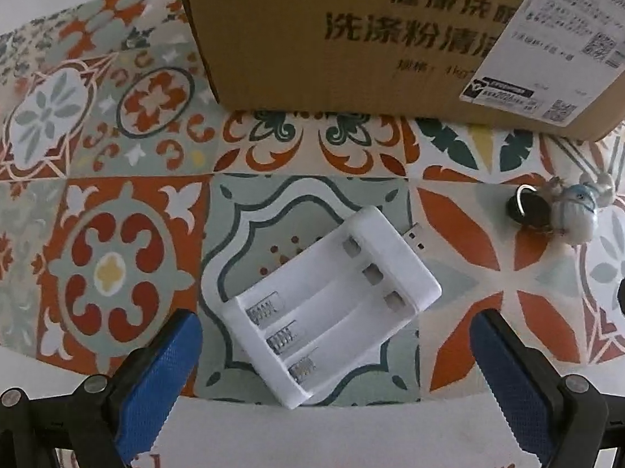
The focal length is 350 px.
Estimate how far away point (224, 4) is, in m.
0.104
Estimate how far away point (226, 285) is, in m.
0.139
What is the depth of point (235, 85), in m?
0.147
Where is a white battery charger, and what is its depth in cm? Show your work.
Pixel: (331, 306)
Edges: (296, 255), (367, 354)
Span in pixels = sqrt((367 - 296)**2 + (354 - 255)**2) = 122 px
True span ~ 4.8 cm
Depth = focal length * true span / span in pixels = 350 * 4.8 / 122 = 13.8 cm
